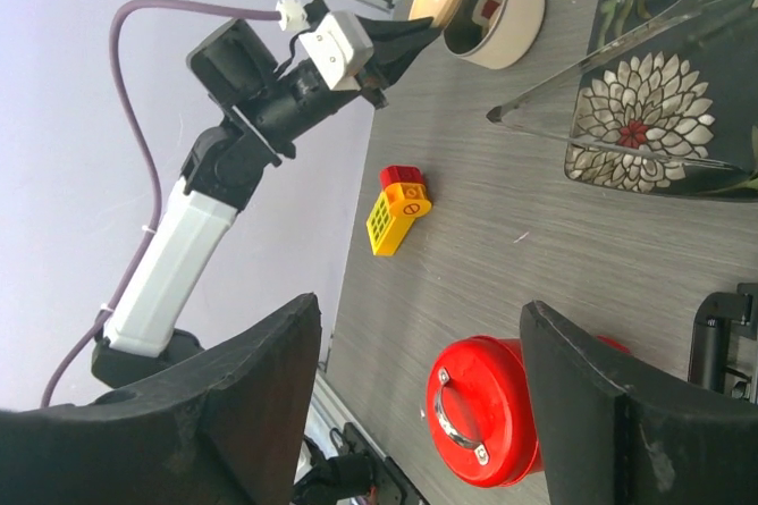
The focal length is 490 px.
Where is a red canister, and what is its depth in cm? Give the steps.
Pixel: (476, 397)
Edges: (466, 340), (493, 486)
Size in pixels = sqrt((493 - 466)^2 + (486 - 340)^2) = 148 px
Real size ≈ 10.2 cm
Depth = focal length * real size / size in pixels = 490 * 10.2 / 148 = 33.8 cm
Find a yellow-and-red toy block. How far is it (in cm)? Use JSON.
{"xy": [403, 204], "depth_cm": 68.3}
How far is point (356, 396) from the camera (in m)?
0.843
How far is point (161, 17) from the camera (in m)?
0.740
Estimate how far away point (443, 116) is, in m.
0.700
